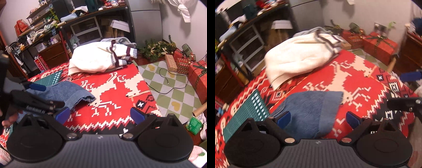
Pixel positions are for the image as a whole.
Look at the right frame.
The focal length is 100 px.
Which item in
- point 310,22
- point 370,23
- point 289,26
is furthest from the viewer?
point 310,22

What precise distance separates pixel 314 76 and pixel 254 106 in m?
0.24

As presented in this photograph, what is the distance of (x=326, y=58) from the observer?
0.928 feet

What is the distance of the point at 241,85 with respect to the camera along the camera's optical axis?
41.08 inches

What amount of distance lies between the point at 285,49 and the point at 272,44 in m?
1.14

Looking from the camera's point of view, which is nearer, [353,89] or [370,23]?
[353,89]

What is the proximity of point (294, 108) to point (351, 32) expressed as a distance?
130.8 centimetres

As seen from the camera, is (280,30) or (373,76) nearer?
(373,76)

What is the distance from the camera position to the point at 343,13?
1.05m

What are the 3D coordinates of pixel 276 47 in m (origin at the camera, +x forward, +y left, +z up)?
(0.302, 0.152, 0.155)

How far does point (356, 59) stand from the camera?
30.1 cm

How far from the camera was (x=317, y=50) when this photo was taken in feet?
0.93

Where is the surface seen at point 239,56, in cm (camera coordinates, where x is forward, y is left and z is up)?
(97.2, 112.8, 47.6)

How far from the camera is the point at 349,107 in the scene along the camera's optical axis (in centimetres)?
22.4

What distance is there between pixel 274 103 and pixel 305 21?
1338mm

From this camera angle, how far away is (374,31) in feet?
3.00

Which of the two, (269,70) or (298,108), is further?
(269,70)

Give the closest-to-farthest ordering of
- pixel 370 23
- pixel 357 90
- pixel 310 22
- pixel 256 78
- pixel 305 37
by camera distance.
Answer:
1. pixel 357 90
2. pixel 305 37
3. pixel 256 78
4. pixel 370 23
5. pixel 310 22

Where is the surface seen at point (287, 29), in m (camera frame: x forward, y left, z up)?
(1.130, 0.449, 0.869)

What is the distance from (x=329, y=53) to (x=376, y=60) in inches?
36.50

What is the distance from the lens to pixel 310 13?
3.552 ft

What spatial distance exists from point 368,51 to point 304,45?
96.7cm

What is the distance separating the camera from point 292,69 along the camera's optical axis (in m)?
0.27
